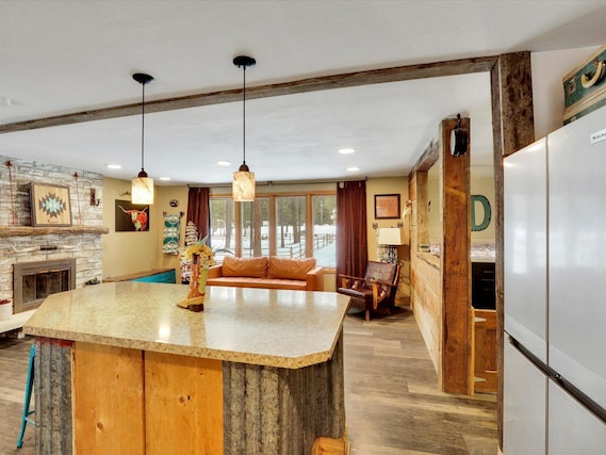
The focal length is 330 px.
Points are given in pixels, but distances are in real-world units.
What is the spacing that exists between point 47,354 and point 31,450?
994 mm

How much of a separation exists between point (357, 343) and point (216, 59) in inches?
134

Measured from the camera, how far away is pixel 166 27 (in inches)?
59.8

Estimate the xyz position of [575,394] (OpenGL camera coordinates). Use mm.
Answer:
(885, -544, -1115)

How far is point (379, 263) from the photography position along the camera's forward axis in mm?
5689

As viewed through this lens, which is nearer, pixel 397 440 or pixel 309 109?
pixel 397 440

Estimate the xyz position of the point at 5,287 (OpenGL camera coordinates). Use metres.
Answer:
(-3.84, -0.77, -4.09)

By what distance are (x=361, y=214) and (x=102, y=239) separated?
186 inches

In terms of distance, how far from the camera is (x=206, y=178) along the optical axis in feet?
20.2

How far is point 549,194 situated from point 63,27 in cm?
219

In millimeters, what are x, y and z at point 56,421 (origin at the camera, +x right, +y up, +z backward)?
(-1283, -1009, -1663)

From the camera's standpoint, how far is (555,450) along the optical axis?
120 cm

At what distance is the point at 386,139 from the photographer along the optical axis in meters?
3.57

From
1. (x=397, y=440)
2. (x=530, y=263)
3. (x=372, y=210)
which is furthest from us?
(x=372, y=210)

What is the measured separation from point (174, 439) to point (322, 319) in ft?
2.95

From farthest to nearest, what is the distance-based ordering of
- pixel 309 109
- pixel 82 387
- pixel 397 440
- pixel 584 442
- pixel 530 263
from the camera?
pixel 309 109, pixel 397 440, pixel 82 387, pixel 530 263, pixel 584 442

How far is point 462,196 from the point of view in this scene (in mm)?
2813

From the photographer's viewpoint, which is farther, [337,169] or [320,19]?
[337,169]

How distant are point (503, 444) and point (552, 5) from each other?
213 centimetres

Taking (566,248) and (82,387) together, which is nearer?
(566,248)

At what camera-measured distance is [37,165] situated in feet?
14.8

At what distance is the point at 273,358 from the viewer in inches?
49.6

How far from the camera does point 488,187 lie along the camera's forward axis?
237 inches
